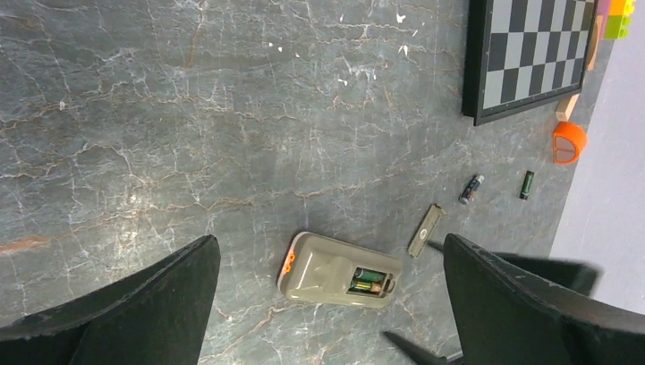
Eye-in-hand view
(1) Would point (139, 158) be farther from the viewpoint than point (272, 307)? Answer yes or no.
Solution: No.
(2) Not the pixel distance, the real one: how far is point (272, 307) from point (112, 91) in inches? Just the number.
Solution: 7
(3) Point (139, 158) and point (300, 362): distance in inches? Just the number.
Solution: 8
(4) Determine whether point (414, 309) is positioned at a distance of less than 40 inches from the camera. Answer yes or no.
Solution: Yes.
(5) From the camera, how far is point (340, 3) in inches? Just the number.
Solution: 10
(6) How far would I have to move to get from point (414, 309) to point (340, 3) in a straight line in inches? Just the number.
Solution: 13
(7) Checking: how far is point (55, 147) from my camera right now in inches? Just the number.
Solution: 7
